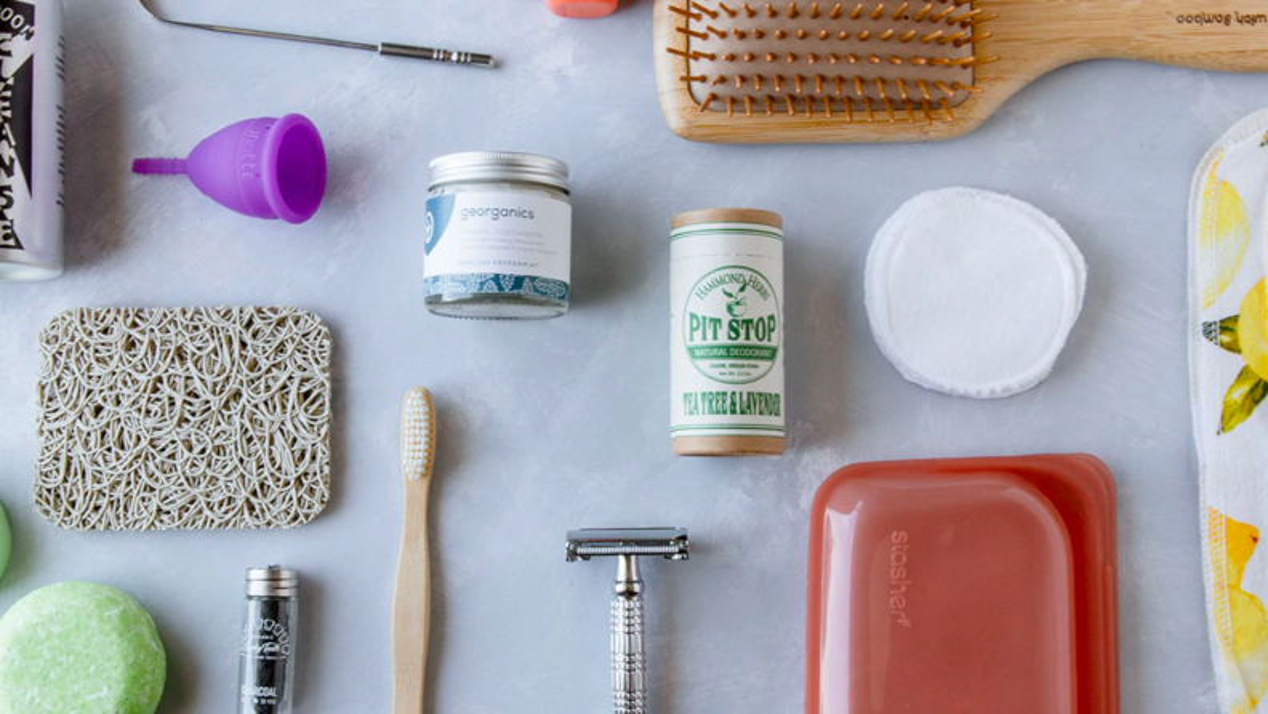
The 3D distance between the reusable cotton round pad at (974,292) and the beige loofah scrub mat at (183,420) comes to 30 cm.
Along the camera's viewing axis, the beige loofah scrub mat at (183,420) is 52 cm out.
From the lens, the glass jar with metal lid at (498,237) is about 49 cm away.
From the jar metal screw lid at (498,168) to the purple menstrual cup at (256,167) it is 9 cm.
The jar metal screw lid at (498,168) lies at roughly 49 cm from the camera.
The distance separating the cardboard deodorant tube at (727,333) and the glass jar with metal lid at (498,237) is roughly 9 cm.
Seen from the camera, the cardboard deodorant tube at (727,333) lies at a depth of 50 cm.
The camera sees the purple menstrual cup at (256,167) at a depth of 50 cm.
